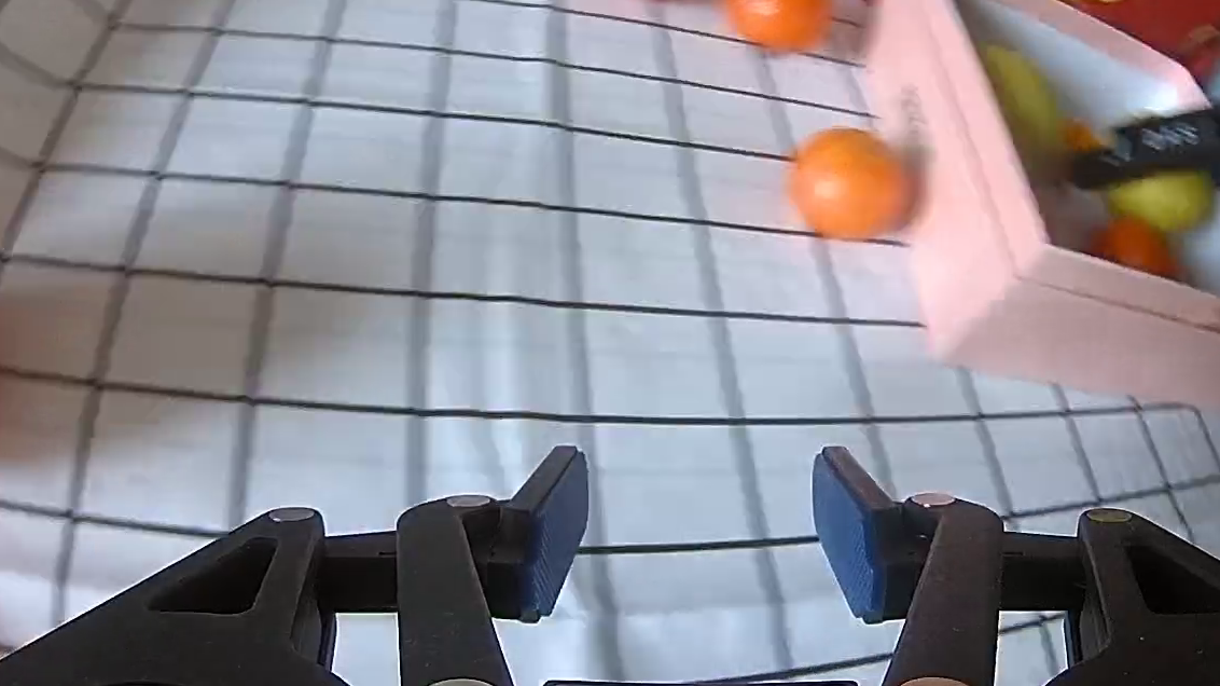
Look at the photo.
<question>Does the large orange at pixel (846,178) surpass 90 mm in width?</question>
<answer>No.</answer>
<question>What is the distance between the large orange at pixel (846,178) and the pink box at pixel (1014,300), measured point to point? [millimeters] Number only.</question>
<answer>75</answer>
